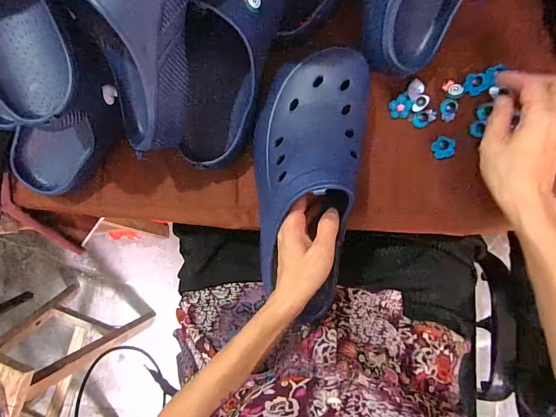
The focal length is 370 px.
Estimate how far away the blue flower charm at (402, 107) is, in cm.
43.5
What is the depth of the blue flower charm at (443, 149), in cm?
43.2
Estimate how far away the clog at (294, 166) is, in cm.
39.7
